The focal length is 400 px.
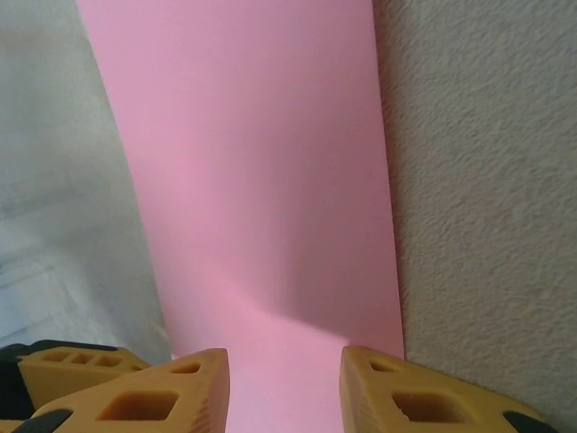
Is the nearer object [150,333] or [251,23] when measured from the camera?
[251,23]

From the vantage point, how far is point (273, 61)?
0.080 m

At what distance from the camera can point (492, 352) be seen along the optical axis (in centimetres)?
6.6

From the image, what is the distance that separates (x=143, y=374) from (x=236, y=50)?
0.224 ft

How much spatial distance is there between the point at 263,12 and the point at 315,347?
0.076m

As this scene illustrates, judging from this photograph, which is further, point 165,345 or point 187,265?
point 165,345

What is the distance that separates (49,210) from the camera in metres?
0.243

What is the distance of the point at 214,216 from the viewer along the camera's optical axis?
11.3 cm

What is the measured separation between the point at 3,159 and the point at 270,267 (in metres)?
0.285

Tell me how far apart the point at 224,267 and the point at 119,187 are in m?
0.065

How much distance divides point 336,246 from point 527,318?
36 mm

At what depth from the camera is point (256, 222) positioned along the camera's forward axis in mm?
101

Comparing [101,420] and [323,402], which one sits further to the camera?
[323,402]

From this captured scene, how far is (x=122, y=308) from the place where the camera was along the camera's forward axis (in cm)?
20.2

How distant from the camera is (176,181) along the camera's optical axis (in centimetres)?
12.2

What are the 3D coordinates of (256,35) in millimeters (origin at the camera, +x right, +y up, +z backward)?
(-6, 36, -81)

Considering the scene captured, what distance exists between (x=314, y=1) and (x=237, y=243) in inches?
2.45

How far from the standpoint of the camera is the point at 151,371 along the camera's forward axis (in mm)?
77

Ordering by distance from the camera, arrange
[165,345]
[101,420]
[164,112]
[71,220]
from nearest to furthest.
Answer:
1. [101,420]
2. [164,112]
3. [165,345]
4. [71,220]

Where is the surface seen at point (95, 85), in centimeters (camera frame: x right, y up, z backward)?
(-6.8, 4.6, -14.0)

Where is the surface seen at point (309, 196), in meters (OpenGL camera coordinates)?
(0.004, 0.004, -0.085)

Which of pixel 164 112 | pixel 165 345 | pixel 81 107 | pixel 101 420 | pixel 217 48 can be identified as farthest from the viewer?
pixel 165 345

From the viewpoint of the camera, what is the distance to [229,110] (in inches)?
3.69
